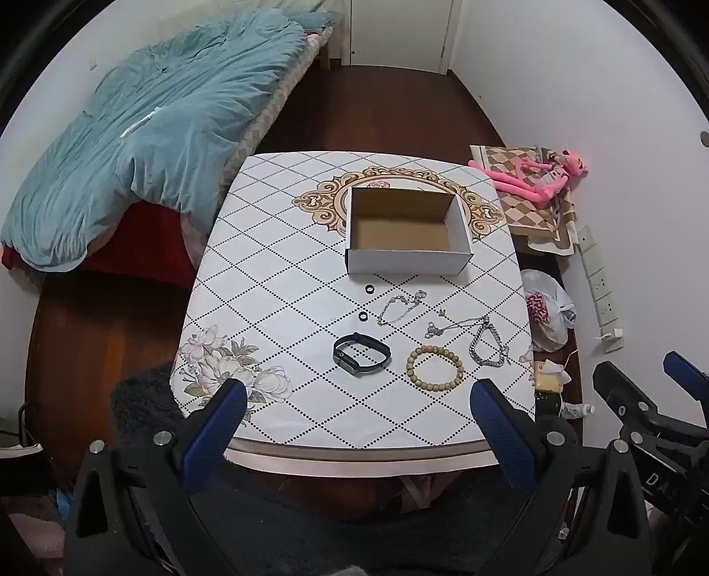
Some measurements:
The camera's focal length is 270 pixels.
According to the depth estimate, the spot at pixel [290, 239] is 44.4 cm from the camera.
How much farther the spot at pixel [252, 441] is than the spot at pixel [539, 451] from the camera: 26.0 cm.
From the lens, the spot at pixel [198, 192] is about 41.5 cm away.
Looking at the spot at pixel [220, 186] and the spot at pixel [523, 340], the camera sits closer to the spot at pixel [523, 340].
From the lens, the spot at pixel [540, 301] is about 71.1 cm away.
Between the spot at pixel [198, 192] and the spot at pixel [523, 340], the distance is 63.0 cm.
